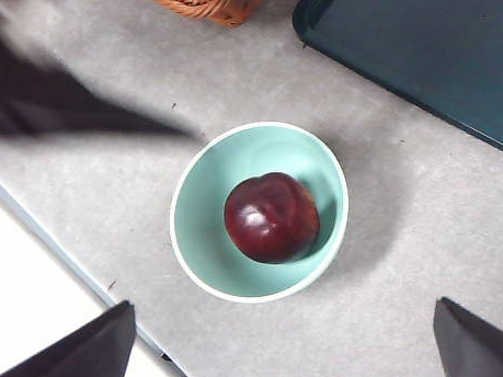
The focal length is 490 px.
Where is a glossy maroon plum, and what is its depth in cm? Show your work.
Pixel: (272, 219)
Edge pixels: (227, 230), (316, 207)
Size in the image = √((316 - 227)² + (230 - 207)²) = 92 px
Real size ≈ 6.0 cm
Depth = focal length · real size / size in the image = 490 · 6.0 / 92 = 32.0 cm
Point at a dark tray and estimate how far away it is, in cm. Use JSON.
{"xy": [496, 31], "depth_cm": 35.7}
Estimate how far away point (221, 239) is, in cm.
35.2
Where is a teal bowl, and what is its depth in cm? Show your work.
Pixel: (252, 149)
Edge pixels: (259, 123), (259, 301)
Size in the image = 301 - 123 = 178 px
Real size ≈ 11.9 cm
Depth = focal length · real size / size in the image = 490 · 11.9 / 178 = 32.8 cm
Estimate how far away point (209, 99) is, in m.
0.414
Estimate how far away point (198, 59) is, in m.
0.430
